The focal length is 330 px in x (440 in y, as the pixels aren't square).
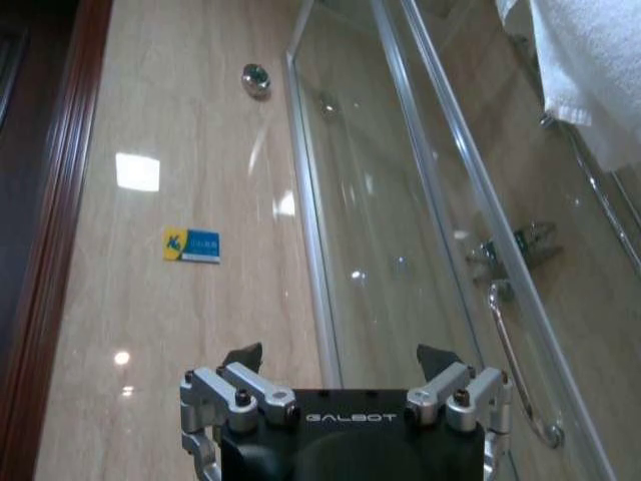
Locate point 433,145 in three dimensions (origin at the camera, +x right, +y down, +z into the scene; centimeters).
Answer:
(19.5, -12.9, 56.8)

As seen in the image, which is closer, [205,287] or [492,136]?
[205,287]

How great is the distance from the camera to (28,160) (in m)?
0.760

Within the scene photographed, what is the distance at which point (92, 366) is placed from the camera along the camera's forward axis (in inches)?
22.96

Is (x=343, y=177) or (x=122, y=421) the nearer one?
(x=122, y=421)

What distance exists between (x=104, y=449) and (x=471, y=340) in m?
0.608

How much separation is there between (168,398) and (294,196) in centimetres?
52.2

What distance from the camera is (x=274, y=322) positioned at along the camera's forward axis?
78.0 cm

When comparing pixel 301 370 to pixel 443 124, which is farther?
pixel 301 370

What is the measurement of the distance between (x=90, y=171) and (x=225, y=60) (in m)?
0.507

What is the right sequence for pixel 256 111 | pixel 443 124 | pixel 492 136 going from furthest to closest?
pixel 492 136, pixel 256 111, pixel 443 124

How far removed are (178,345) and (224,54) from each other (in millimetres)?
732

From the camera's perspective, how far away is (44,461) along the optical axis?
50.9 cm

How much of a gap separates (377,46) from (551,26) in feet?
1.335

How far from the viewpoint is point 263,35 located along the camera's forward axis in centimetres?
119.0

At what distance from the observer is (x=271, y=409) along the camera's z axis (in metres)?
0.122

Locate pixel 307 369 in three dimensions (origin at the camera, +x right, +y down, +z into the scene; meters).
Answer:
(-0.033, 0.223, 0.772)

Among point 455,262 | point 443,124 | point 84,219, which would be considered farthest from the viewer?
point 84,219

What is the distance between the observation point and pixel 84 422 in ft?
1.798

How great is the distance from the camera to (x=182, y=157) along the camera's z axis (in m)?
0.835

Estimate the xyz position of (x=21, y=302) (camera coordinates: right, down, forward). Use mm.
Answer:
(-520, 76, 561)

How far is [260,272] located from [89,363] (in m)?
0.371

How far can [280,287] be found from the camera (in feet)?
2.708
